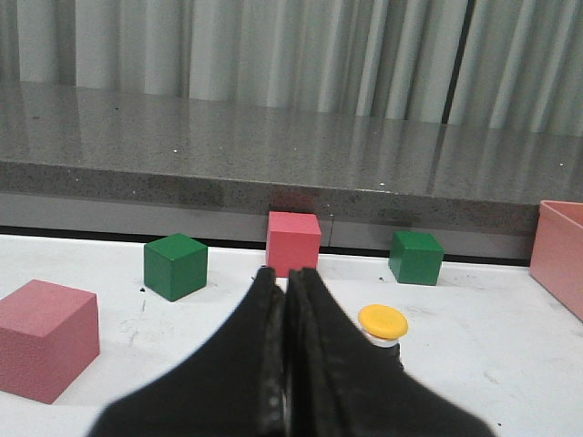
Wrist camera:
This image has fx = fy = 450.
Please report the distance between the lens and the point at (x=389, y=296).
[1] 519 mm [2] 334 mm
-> [1] 519 mm
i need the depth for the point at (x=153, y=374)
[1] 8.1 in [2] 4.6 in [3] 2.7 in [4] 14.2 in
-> [4] 14.2 in
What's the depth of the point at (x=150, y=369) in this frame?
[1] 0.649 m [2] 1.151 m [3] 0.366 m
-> [3] 0.366 m
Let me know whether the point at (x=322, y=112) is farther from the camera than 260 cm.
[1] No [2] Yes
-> [1] No
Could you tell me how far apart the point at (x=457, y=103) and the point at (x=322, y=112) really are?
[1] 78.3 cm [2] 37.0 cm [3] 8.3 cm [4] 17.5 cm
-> [2] 37.0 cm
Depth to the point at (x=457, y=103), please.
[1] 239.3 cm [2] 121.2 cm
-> [2] 121.2 cm
